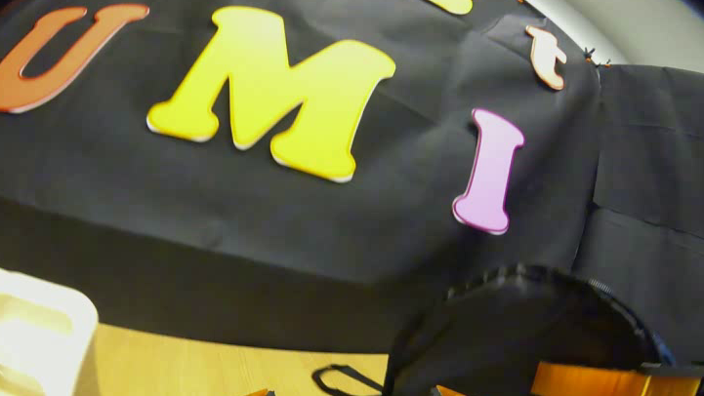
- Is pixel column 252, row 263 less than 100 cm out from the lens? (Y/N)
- Y
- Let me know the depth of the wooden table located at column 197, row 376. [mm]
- 327 mm
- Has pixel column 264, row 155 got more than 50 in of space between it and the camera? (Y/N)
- N
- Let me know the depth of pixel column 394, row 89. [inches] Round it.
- 22 in
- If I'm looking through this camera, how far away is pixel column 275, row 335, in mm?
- 507 mm
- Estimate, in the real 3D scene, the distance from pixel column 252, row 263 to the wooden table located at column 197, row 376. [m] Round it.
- 0.22 m
